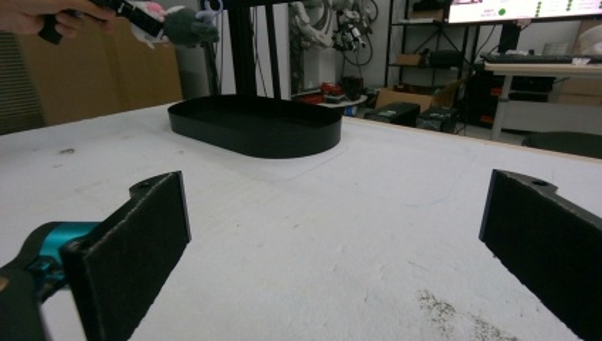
Prompt: which one is more distant the spot at [230, 182] or the tray at [257, 124]
Response: The tray at [257, 124]

Prompt: Work out how far the spot at [349, 93] is from the camera's viewpoint. Give it in m.
Response: About 3.09 metres

Prompt: What depth does the camera see the spot at [477, 71] at? Give it in m.
Response: About 2.45 metres

Prompt: Say which is nearer to the lens: the spot at [402, 29] or the spot at [304, 247].
Response: The spot at [304, 247]

Prompt: Which of the spot at [550, 27] and the spot at [439, 43] is the camera farther from?
Response: The spot at [439, 43]

Prompt: How far apart are the tray at [257, 124] and the spot at [349, 93] in real space, point to point? Give it in m.
Response: About 2.75 metres

Prompt: Compute the norm of the vector from the spot at [550, 27] to the spot at [402, 29]. Give it in m.
Response: About 1.19 metres

